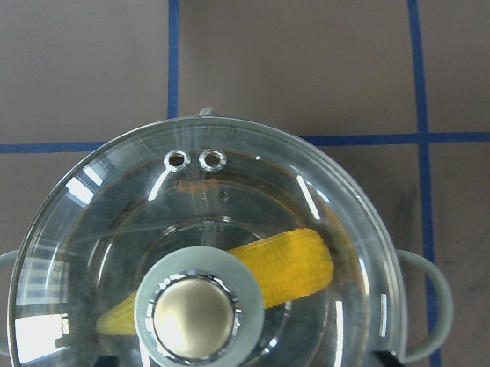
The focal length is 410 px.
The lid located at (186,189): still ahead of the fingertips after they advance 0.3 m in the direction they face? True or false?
False.
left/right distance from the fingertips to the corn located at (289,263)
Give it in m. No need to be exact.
right 0.04
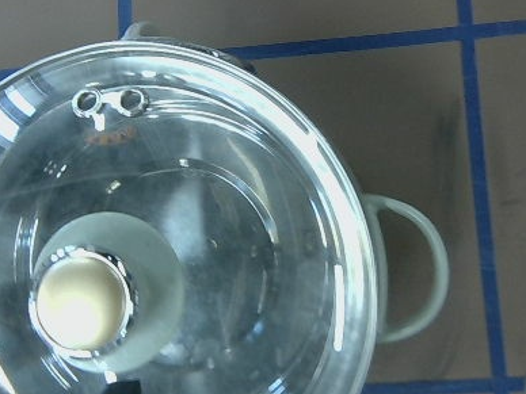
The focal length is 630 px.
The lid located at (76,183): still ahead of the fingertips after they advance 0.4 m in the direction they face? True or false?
False.
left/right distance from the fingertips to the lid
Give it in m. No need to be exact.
left 0.14
